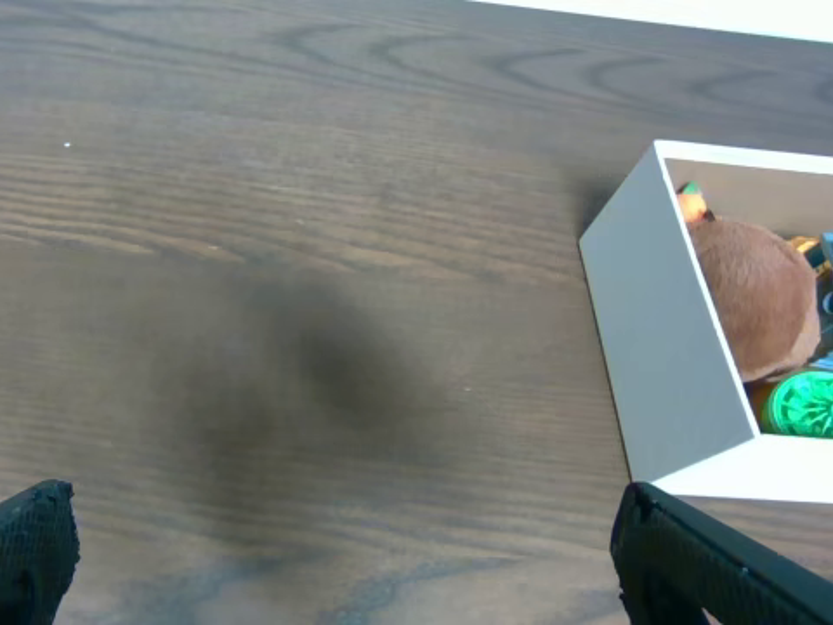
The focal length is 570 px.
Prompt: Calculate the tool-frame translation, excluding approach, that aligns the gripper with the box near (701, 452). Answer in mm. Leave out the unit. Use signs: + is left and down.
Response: (-179, 110)

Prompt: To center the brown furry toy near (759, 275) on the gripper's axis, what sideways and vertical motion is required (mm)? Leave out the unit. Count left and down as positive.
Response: (-233, 44)

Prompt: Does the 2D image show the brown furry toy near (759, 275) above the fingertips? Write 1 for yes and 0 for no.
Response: 1

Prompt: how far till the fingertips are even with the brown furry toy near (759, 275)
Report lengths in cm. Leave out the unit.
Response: 21.6

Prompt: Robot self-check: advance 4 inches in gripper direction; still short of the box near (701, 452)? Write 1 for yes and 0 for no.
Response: 1

